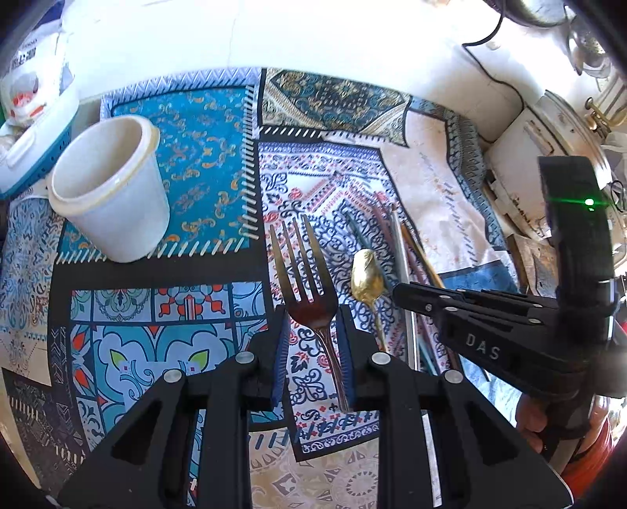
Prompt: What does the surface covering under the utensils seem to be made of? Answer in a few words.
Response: Patterned patchwork-style fabric

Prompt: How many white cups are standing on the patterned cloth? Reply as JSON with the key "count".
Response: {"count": 1}

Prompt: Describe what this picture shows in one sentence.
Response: A robot gripper reaches over a table with a patterned patchwork cloth, where a white cup, a fork and other slim utensils are lying, while a hand holds a black device at the right.

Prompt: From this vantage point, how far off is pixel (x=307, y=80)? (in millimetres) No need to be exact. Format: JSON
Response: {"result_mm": 269}

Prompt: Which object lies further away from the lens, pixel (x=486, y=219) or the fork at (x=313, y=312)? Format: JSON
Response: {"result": "pixel (x=486, y=219)"}

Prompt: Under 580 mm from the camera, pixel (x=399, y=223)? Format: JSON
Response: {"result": true}

